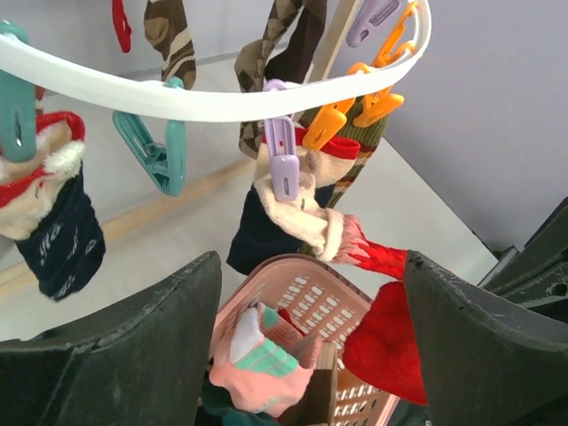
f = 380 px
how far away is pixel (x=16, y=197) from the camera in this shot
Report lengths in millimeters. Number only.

208

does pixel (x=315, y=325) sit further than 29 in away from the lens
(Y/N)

N

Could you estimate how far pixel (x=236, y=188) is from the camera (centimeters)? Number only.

68.4

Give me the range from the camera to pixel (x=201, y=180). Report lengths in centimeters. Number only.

64.7

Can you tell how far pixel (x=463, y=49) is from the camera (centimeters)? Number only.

70.1

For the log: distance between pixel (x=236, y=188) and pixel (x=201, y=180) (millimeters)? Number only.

66

